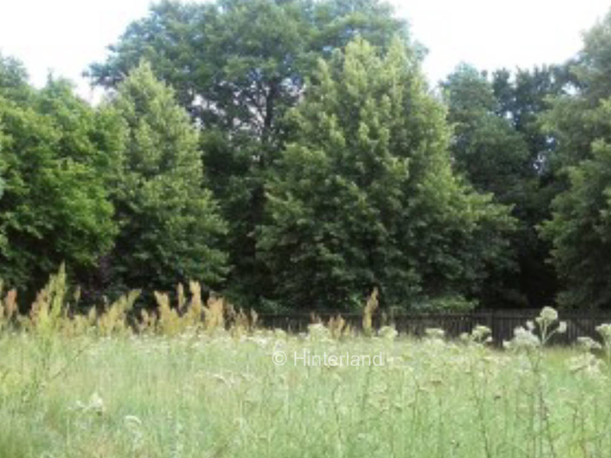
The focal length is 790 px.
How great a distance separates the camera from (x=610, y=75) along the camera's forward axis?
21.5m

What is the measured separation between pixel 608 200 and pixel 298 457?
1693 centimetres

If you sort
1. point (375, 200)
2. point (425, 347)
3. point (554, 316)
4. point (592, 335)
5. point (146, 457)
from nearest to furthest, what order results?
point (554, 316)
point (146, 457)
point (425, 347)
point (592, 335)
point (375, 200)

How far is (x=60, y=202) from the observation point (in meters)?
20.6

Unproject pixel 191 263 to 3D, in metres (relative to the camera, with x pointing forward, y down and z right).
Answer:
(23.29, 1.02, -3.35)

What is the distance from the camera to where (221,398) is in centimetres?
521

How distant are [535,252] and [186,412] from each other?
24774mm

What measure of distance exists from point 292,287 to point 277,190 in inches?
124

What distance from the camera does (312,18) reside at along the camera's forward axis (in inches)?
1225

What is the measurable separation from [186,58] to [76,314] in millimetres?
23713

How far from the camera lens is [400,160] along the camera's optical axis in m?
23.2

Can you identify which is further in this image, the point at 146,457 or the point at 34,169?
the point at 34,169

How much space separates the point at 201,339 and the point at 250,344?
0.56 m

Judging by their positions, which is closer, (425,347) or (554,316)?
(554,316)

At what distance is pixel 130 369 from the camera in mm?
6538

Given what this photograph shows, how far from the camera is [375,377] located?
590 centimetres

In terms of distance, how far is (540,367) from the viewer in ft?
11.1

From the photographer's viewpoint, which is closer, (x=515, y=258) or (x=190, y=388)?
(x=190, y=388)

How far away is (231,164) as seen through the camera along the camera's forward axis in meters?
29.2

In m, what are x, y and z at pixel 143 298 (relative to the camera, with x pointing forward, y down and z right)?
(23.79, 2.09, -4.84)

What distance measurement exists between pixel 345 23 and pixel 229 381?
25.9 metres

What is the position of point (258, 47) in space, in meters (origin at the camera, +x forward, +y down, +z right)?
(28.30, -6.50, -1.69)

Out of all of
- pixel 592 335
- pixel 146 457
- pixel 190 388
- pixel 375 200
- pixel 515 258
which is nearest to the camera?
pixel 146 457
